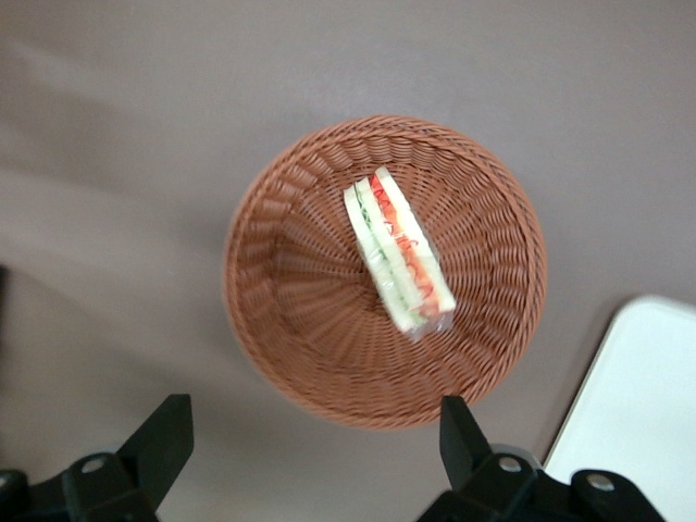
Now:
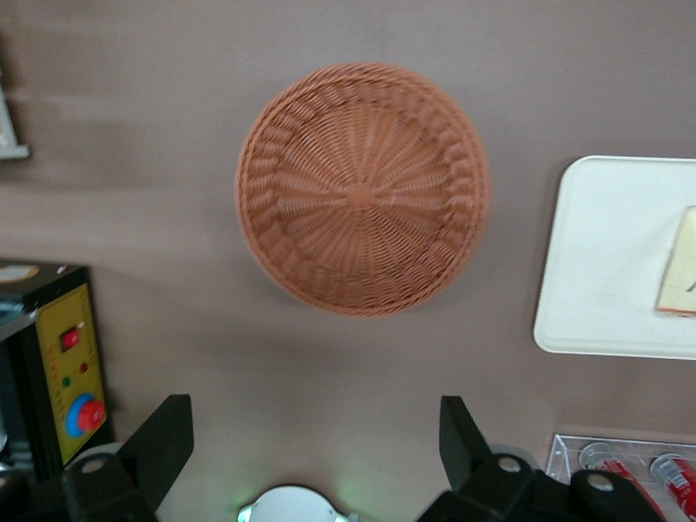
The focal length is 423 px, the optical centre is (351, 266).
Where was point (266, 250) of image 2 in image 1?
[247, 311]
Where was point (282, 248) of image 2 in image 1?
[266, 312]
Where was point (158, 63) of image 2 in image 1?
[176, 50]
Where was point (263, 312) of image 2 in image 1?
[219, 381]
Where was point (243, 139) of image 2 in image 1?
[254, 169]
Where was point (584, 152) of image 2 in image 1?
[647, 293]
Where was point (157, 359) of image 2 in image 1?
[63, 405]
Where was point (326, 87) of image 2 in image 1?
[379, 139]
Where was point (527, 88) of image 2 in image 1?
[604, 205]
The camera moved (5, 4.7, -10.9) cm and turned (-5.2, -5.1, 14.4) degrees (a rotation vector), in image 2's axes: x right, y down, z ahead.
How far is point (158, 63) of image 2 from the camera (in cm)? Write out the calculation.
Same point in image 1: (176, 50)
Lens distortion: small
Corrected for the turn = (176, 50) rotated by (5.2, 5.1, -14.4) degrees = (159, 56)
Parallax in y = 56 - 63 = -7 px, too small to triangulate
Estimated depth ≈ 50.5 cm
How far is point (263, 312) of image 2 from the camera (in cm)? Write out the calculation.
Same point in image 1: (219, 381)
Lens distortion: small
Corrected for the turn = (219, 381) rotated by (5.2, 5.1, -14.4) degrees = (288, 362)
Parallax in y = 362 - 312 = 50 px
Pixels from centre = 362 - 266 = 96 px
Depth = (focal length · move down - pixels from centre · move ahead) / parallax = (423 · 4.7 - 96 · (-10.9)) / 50 = (1988.1 - (-1046.4)) / 50 = 3034.5 / 50 = 60.7 cm
